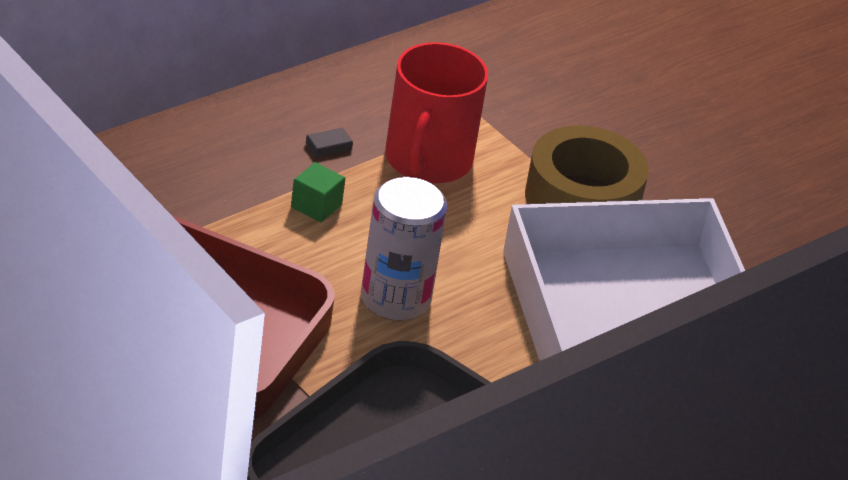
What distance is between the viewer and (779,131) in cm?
254.6

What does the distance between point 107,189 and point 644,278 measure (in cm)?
93.6

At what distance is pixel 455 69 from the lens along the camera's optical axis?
2.42m

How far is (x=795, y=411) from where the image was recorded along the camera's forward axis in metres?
1.76

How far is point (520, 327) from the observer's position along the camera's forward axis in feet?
7.42

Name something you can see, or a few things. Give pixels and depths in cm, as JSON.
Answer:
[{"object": "mug", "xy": [436, 112], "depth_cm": 235.2}, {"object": "block", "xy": [329, 142], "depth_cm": 242.0}]

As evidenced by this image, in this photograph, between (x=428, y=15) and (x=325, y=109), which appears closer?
(x=325, y=109)

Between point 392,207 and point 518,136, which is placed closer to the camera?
point 392,207

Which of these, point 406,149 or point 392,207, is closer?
point 392,207

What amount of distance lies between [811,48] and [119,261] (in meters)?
1.33

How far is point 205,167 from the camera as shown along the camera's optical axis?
238.6 centimetres

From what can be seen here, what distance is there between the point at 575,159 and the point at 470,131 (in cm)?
11.7

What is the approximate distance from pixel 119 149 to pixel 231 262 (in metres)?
0.20

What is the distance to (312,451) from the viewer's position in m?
2.10

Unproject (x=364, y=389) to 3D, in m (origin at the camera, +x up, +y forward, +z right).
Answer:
(-0.132, 2.168, -0.053)

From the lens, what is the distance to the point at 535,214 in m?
2.31

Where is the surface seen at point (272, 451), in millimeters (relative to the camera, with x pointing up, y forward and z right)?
(-181, 2096, -129)

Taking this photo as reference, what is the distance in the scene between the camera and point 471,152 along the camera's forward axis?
2.41 metres
